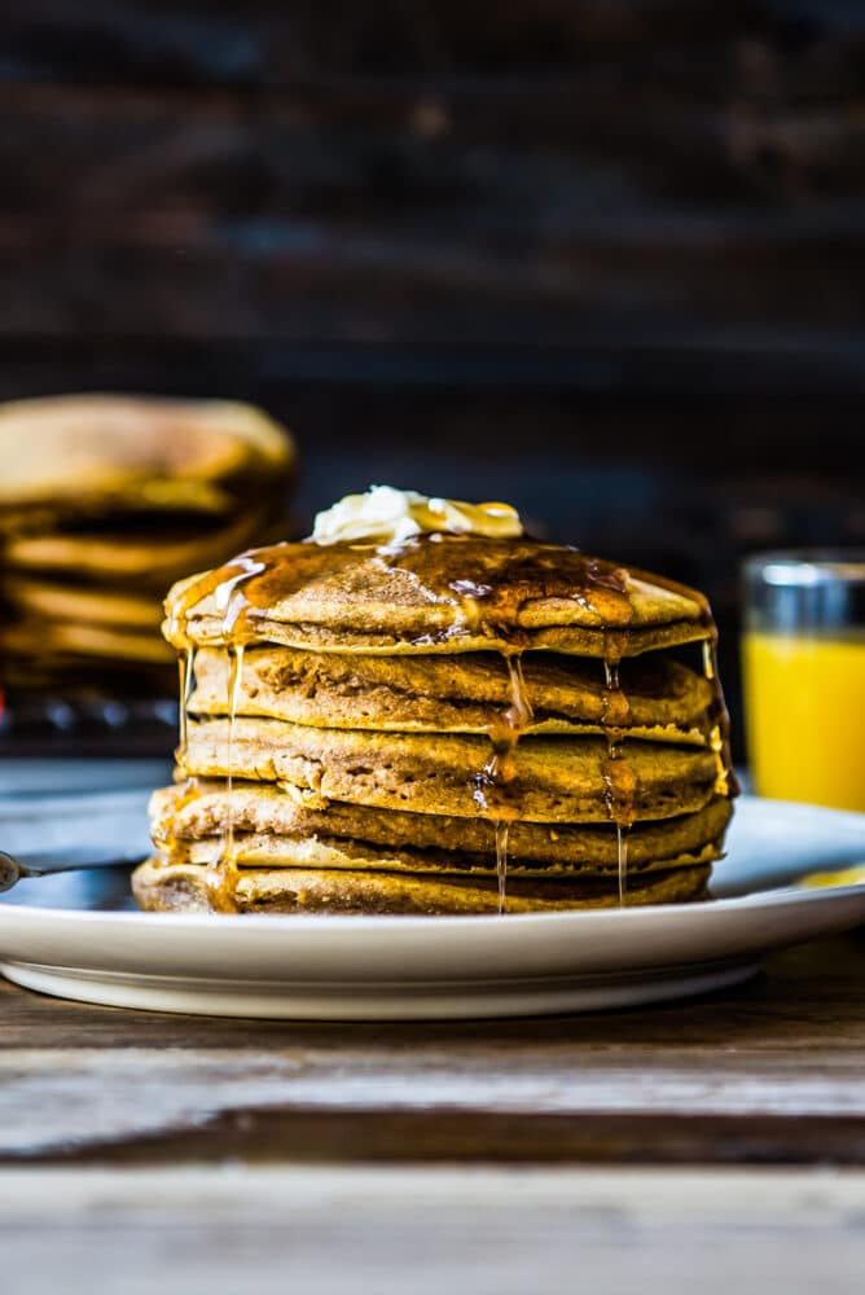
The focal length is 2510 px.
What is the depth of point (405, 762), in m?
0.508
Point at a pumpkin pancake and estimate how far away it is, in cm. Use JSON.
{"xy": [396, 890], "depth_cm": 50.6}
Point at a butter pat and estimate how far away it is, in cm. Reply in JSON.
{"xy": [411, 517], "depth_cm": 55.2}
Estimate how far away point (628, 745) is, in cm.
52.7
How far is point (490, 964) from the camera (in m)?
0.459
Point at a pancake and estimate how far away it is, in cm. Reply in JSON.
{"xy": [439, 725], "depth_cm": 50.8}
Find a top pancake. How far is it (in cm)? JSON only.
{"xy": [435, 600], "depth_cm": 50.9}
